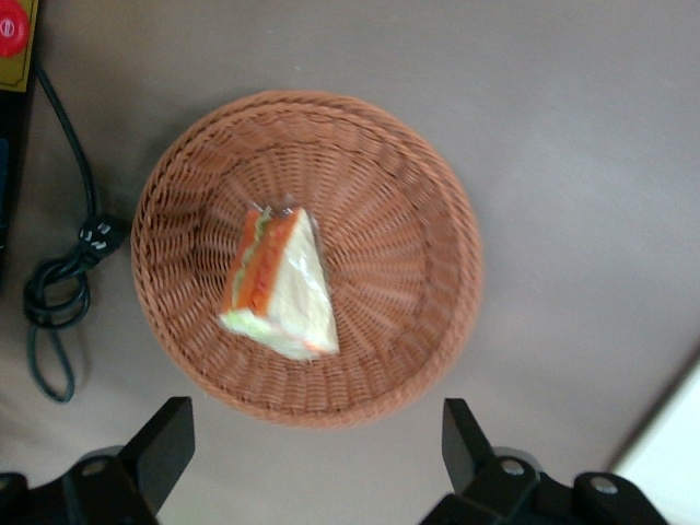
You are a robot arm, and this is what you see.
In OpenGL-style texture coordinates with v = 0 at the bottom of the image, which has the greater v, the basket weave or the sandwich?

the basket weave

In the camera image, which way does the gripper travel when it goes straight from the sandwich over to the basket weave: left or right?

right

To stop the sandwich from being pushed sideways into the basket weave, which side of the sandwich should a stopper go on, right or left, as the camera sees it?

right

